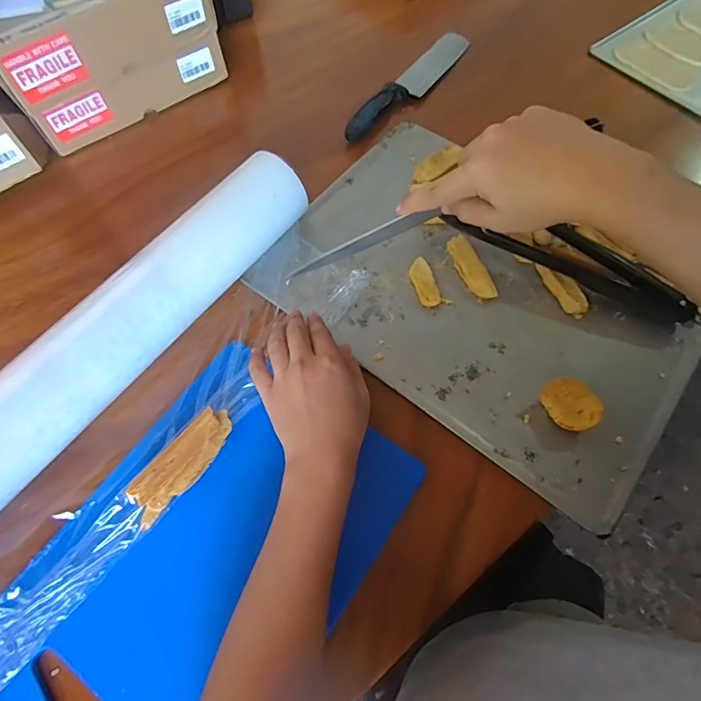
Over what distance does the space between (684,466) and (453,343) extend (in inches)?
40.84

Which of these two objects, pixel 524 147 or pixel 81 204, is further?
pixel 81 204

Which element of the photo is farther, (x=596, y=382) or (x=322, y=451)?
(x=596, y=382)

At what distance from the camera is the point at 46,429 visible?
377 millimetres

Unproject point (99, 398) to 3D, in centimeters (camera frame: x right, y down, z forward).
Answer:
(-22.4, 4.3, 40.1)

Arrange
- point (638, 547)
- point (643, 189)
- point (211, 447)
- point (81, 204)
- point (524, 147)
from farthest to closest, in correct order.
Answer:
point (638, 547) → point (81, 204) → point (211, 447) → point (524, 147) → point (643, 189)

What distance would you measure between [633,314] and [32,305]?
665 mm

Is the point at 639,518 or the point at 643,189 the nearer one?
the point at 643,189

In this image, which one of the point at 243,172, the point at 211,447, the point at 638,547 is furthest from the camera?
the point at 638,547

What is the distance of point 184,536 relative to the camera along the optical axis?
1.349ft

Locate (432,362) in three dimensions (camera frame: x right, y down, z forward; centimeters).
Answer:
(8.5, 1.2, 46.2)

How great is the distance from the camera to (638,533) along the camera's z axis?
107.3 cm

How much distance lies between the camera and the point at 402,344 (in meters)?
0.472

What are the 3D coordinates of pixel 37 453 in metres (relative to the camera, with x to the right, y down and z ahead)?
(-0.264, 0.087, 0.379)

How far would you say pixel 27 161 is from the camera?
21.81 inches

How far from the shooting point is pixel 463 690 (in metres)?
0.365

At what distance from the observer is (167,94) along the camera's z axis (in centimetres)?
62.3

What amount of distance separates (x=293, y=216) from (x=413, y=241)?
14.4 centimetres

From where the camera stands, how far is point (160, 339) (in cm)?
42.6

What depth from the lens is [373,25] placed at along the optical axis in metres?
0.777

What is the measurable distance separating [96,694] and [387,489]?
10.61 inches

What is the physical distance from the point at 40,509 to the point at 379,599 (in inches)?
12.31

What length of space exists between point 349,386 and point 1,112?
0.537m
